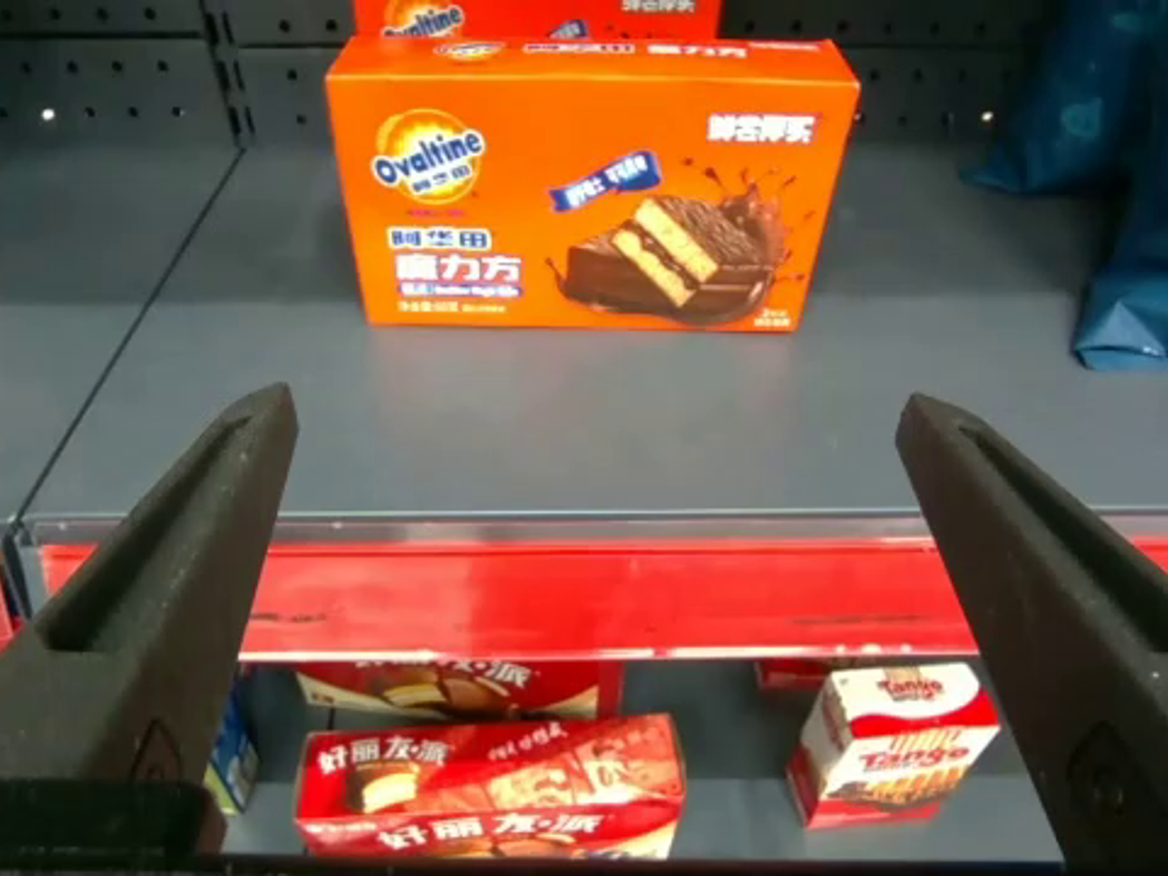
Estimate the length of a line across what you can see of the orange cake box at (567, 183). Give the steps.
Physical span ≈ 17.7 cm
Endpoints: (340, 181), (832, 186)
Span in pixels = √((832 − 340)² + (186 − 181)²) = 492 px
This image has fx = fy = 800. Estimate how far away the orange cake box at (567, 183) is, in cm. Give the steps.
Distance = focal length × physical span ÷ span in pixels = 800 × 17.7 ÷ 492 = 28.8 cm
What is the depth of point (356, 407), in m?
0.291
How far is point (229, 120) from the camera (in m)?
0.456
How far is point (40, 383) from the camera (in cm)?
30.0
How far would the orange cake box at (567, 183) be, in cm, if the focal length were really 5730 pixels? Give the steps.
Distance = focal length × physical span ÷ span in pixels = 5730 × 17.7 ÷ 492 = 206.1 cm
